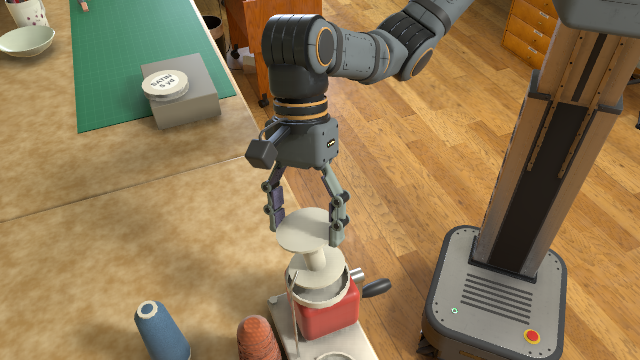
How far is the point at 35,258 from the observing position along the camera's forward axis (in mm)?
837

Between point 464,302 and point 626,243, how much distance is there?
943 mm

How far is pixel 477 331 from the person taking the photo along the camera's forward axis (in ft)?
4.692

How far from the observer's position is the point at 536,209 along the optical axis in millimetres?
1348

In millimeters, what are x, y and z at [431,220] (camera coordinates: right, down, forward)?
(491, 178, 2071)

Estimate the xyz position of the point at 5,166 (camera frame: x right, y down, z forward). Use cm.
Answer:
(-67.9, -2.9, 101.5)

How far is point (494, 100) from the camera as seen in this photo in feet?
8.857

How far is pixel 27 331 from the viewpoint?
736 mm

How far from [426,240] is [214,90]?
123.3cm

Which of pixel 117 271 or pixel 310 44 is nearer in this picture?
pixel 310 44

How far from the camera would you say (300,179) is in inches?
89.51

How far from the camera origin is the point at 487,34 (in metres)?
3.254

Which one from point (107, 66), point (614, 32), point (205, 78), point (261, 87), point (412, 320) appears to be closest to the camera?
point (614, 32)

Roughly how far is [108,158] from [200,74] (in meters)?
0.292

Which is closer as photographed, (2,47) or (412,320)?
(2,47)

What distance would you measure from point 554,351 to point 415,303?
0.518 m

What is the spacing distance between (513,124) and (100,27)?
204.3cm

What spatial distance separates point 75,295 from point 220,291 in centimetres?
24.1

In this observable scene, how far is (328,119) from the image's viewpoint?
542 mm

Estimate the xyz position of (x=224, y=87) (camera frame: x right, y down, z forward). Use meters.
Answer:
(-0.245, -0.238, 1.208)

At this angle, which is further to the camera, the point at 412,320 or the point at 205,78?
the point at 412,320

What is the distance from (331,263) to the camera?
2.126 ft

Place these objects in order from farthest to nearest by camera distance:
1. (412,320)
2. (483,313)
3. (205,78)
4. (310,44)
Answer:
(412,320) > (483,313) > (205,78) > (310,44)
